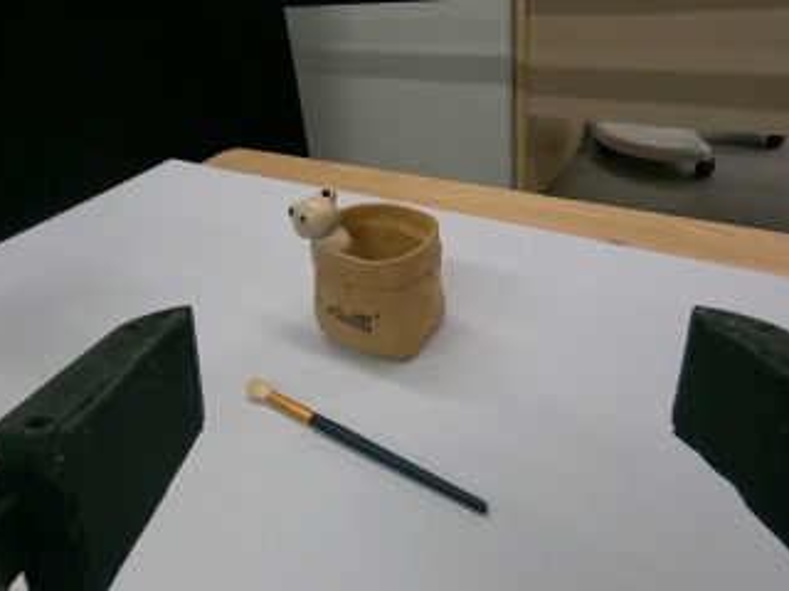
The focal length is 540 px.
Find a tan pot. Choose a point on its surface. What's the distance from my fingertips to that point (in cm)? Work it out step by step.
Where the fingertips would meet: pixel (430, 336), depth ≈ 11.2 cm
Tan pot: pixel (380, 291), depth ≈ 30.4 cm
Forward = object depth − fingertip depth = 30.4 − 11.2 = 19.2 cm
Right of the fingertips ≈ -1.3 cm
Down from the fingertips ≈ -1.1 cm
Distance = √(forward² + right² + down²) = √(19.2² + (-1.3)² + (-1.1)²) = 19.3 cm
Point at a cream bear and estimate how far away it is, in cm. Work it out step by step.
Pixel: (314, 213)
Opposite edges: (311, 198), (325, 247)
Apparent size = √((325 − 311)² + (247 − 198)²) = 51 px
Physical size ≈ 2.9 cm
Depth = focal length × physical size / apparent size = 540 × 2.9 / 51 = 30.7 cm
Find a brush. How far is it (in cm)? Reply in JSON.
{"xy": [260, 390], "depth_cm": 32.1}
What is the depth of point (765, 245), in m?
0.412
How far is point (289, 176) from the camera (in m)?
0.646
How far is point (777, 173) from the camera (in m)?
1.671
